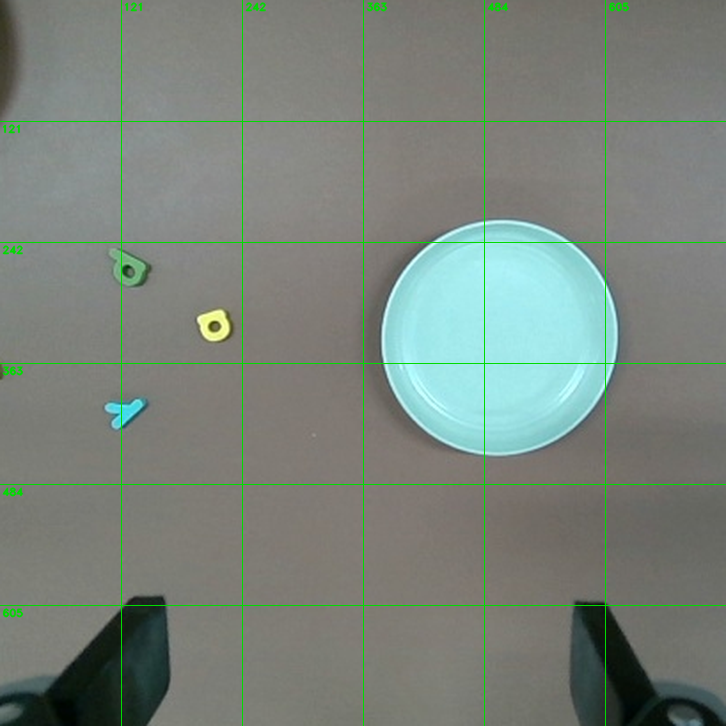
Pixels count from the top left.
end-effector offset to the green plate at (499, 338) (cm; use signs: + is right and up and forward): (+8.2, +3.4, +43.6)
